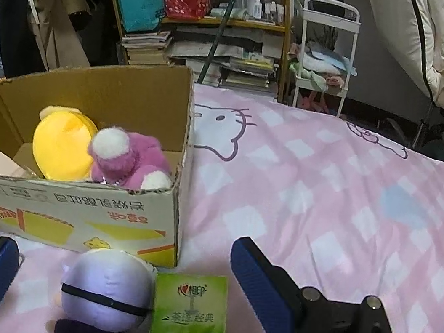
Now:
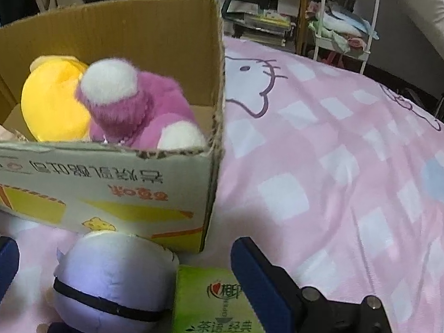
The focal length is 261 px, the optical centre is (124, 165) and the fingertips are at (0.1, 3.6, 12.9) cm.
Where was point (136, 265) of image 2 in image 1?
[127, 270]
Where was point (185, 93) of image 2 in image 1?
[163, 146]
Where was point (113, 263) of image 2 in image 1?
[109, 269]
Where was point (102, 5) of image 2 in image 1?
[103, 69]
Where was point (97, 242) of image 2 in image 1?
[96, 255]
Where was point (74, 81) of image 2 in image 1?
[78, 132]
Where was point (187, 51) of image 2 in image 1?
[169, 109]
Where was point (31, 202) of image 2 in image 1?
[45, 225]
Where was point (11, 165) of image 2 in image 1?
[39, 195]
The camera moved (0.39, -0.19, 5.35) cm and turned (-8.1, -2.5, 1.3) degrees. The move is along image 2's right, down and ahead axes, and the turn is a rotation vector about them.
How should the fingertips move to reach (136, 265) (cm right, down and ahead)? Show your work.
In image 1: (127, 270)
Lens distortion: too large to triangulate
Depth ≈ 12.9 cm
Right of the camera ≈ 0.6 cm
Down from the camera ≈ 5.2 cm
From the fingertips = (right, down, depth) - fingertips = (0.6, 5.2, 12.9) - (0.1, 3.6, 12.9) = (0.5, 1.6, 0.0) cm
Would the fingertips close on that exact spot? maybe
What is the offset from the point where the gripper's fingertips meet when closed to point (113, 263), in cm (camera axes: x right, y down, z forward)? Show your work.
In image 1: (109, 269)
Lens distortion: too large to triangulate
Depth ≈ 12.7 cm
Right of the camera ≈ -0.6 cm
Down from the camera ≈ 5.0 cm
From the fingertips = (right, down, depth) - fingertips = (-0.6, 5.0, 12.7) - (0.1, 3.6, 12.9) = (-0.7, 1.4, -0.2) cm
Would the fingertips close on that exact spot? maybe
